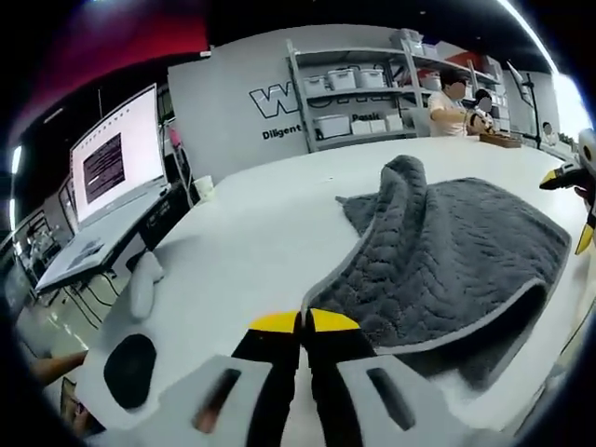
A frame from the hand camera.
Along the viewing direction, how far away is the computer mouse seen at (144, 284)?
About 211 mm
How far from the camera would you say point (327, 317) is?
About 93 mm
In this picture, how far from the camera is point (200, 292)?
About 228 mm
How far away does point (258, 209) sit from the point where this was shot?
About 447 mm
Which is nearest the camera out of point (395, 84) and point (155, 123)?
Point (155, 123)
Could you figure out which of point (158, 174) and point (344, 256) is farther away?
Point (158, 174)
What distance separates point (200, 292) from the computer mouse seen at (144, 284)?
About 97 mm
